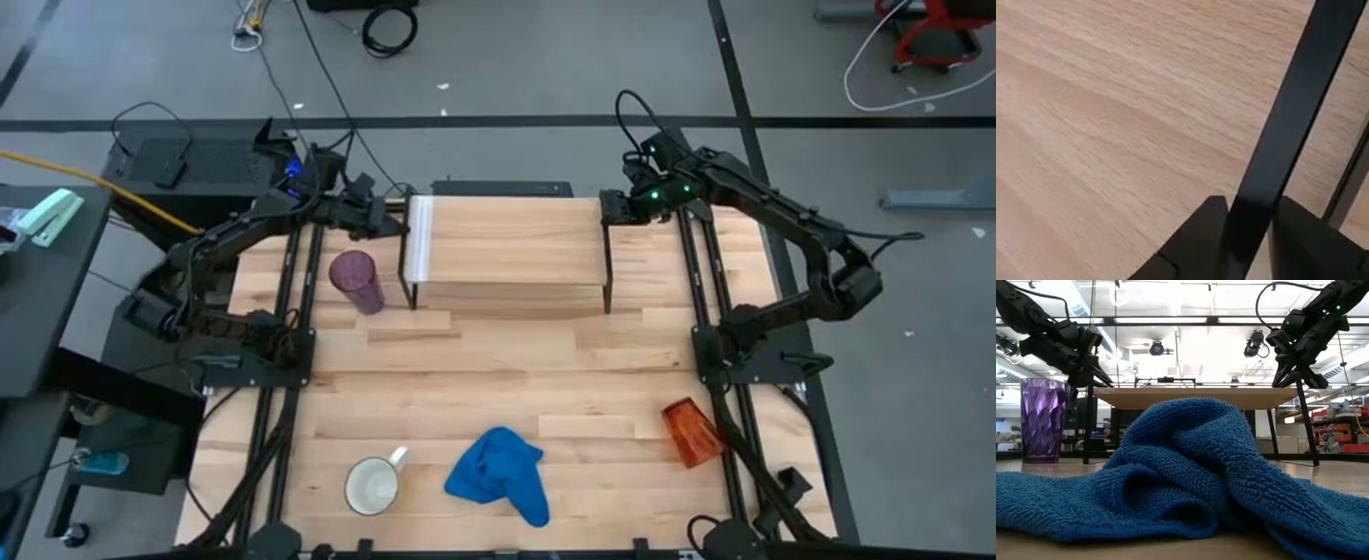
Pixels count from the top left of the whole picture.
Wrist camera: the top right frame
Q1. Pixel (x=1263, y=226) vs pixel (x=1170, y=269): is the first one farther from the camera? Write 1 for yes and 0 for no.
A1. 1

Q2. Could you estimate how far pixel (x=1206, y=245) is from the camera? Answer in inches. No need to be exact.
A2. Looks like 3 inches.

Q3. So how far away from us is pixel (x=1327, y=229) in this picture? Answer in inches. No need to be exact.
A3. Somewhere near 3 inches.

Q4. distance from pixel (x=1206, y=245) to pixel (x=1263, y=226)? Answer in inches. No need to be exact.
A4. Somewhere around 1 inch.

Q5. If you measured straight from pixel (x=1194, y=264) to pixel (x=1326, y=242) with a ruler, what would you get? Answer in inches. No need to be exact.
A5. Roughly 1 inch.

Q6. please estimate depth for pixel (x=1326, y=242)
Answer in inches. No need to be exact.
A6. Depth: 3 inches.

